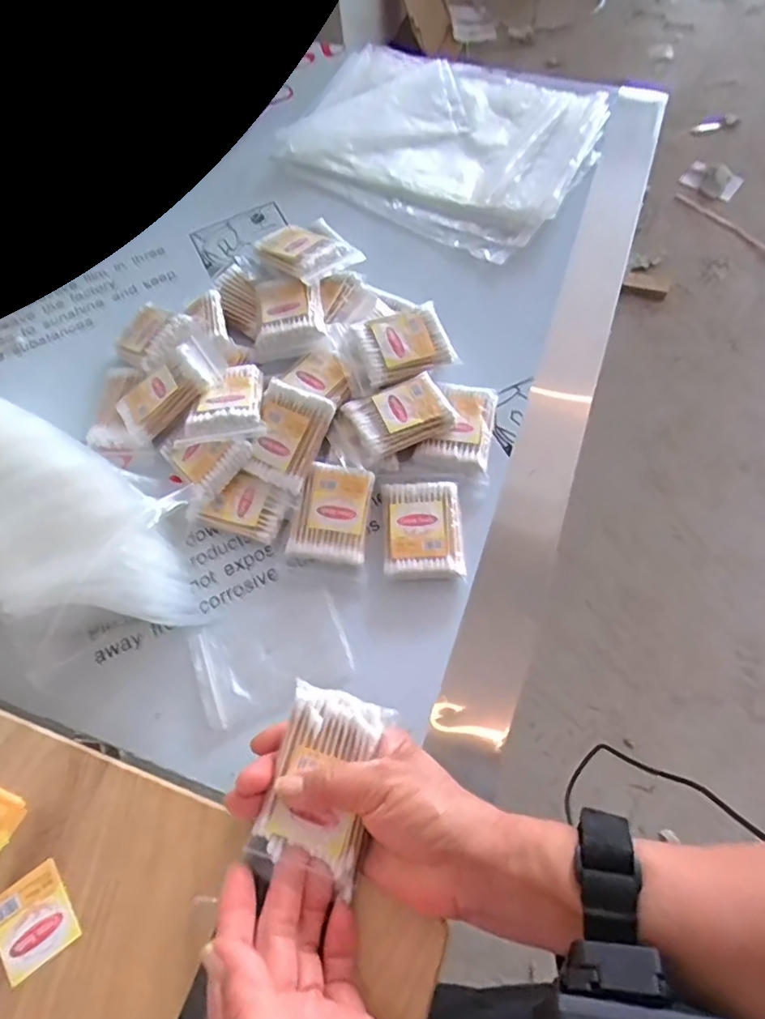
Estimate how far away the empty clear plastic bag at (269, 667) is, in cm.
41.8
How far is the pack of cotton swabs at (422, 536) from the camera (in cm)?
44.0
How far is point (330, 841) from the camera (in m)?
0.31
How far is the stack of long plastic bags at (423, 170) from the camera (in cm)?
61.7
